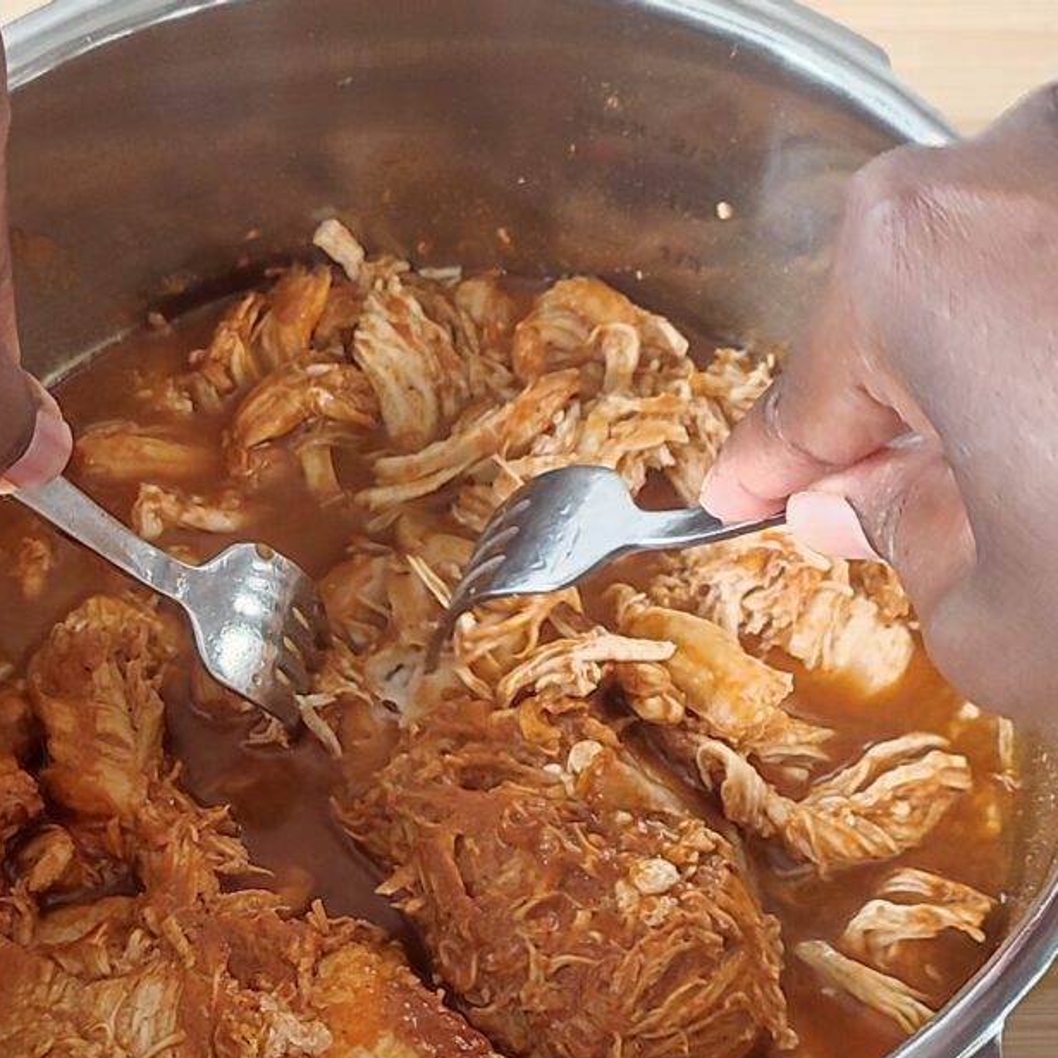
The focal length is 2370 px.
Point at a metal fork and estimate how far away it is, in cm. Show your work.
Pixel: (572, 537)
Endpoints: (465, 572), (781, 516)
Span in pixels = √((781 − 465)² + (572 − 516)²) = 321 px
Physical span ≈ 6.6 cm
Distance = focal length × physical span / span in pixels = 2370 × 6.6 / 321 = 48.7 cm
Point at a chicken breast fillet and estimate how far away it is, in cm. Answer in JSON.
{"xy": [253, 1051], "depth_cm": 42.8}
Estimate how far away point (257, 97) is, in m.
0.519
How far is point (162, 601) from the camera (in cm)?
49.5
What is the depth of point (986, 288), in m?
0.351
